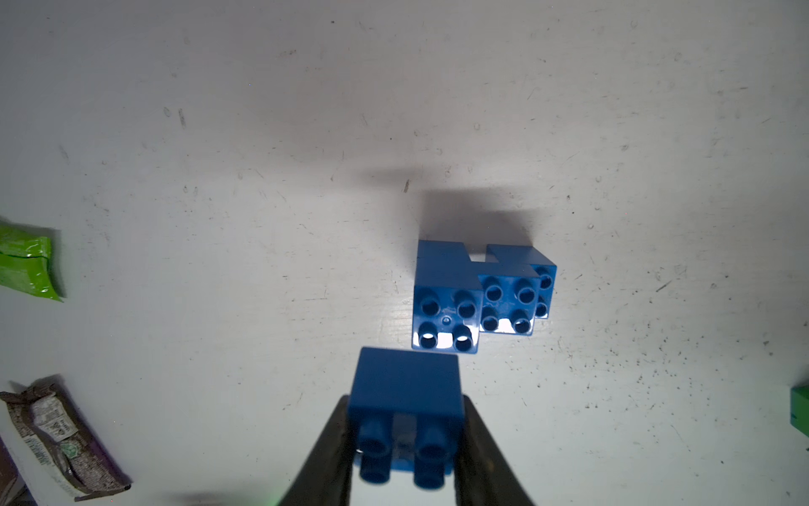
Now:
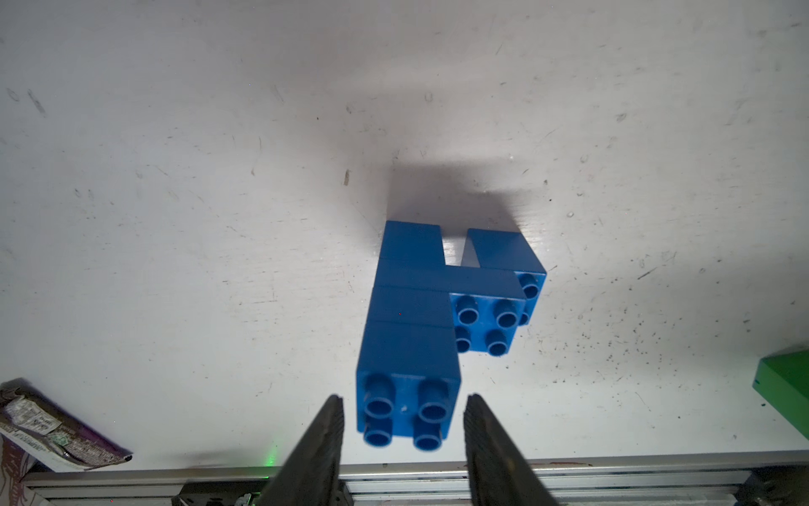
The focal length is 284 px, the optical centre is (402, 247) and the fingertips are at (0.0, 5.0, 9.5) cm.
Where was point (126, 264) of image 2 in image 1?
[203, 255]
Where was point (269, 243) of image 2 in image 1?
[332, 241]
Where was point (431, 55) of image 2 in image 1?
[480, 98]
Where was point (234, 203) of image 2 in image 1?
[311, 204]
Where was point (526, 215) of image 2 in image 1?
[553, 225]
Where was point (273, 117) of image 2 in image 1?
[357, 136]
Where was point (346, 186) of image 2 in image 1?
[406, 193]
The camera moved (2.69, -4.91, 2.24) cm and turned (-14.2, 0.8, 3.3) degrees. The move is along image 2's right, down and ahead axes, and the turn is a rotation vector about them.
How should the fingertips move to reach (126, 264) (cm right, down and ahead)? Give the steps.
In image 1: (203, 255)
Lens distortion: small
Corrected for the turn = (203, 255) rotated by (14.2, -0.8, -3.3) degrees = (192, 195)
Parallax in y = 195 - 264 = -69 px
Pixels from centre = 195 - 247 = -52 px
Depth = (focal length * move down - pixels from centre * move ahead) / parallax = (284 * (-4.91) - (-52) * 2.24) / (-69) = (-1394.44 - (-116.48)) / (-69) = -1277.96 / (-69) = 18.5 cm
Right of the camera = (x - centre x) * depth / focal length = (126 - 402) * 18.5 / 284 = -18.0 cm
Down from the camera = (y - centre y) * depth / focal length = (264 - 247) * 18.5 / 284 = 1.1 cm
From the fingertips = (right, down, depth) - fingertips = (-18.0, 1.1, 18.5) - (0.0, 5.0, 9.5) = (-18.0, -3.9, 9.0) cm
Between the fingers? no
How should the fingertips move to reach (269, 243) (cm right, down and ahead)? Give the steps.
In image 1: (332, 241)
Lens distortion: small
Corrected for the turn = (332, 241) rotated by (14.2, -0.8, -3.3) degrees = (323, 173)
Parallax in y = 173 - 243 = -70 px
Pixels from centre = 173 - 247 = -74 px
Depth = (focal length * move down - pixels from centre * move ahead) / parallax = (284 * (-4.91) - (-74) * 2.24) / (-70) = (-1394.44 - (-165.76)) / (-70) = -1228.68 / (-70) = 17.6 cm
Right of the camera = (x - centre x) * depth / focal length = (269 - 402) * 17.6 / 284 = -8.2 cm
Down from the camera = (y - centre y) * depth / focal length = (243 - 247) * 17.6 / 284 = -0.2 cm
From the fingertips = (right, down, depth) - fingertips = (-8.2, -0.2, 17.6) - (0.0, 5.0, 9.5) = (-8.2, -5.2, 8.1) cm
Between the fingers? no
